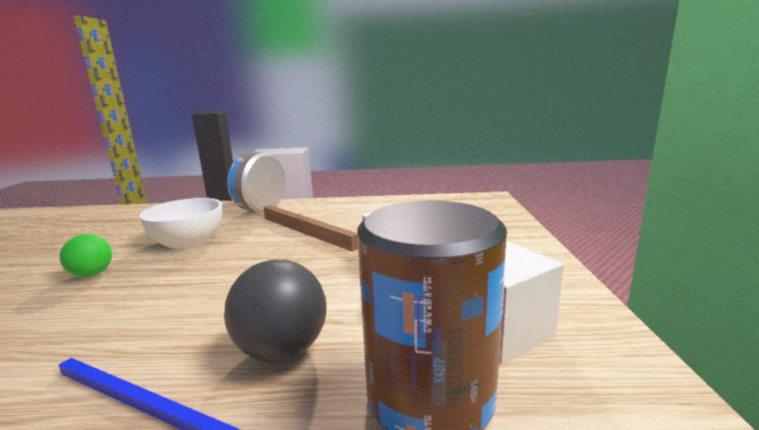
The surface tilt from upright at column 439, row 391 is 0 deg.
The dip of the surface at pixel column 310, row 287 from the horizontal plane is 53 deg.
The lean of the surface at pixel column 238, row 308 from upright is 27 deg.
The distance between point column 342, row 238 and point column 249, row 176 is 0.184 metres.
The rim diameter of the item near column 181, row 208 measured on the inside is 0.084 metres.
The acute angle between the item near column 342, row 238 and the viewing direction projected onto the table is 45 deg.
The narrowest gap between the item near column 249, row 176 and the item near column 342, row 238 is 0.018 metres.
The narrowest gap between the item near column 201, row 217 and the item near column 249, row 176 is 0.042 metres.
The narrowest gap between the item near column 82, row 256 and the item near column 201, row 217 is 0.040 metres.
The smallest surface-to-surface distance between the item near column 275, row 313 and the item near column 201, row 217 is 0.196 metres.
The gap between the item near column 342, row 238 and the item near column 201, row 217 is 0.061 metres.
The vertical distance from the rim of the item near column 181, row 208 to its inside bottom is 0.037 metres.
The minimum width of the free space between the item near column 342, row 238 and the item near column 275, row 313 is 0.140 metres.
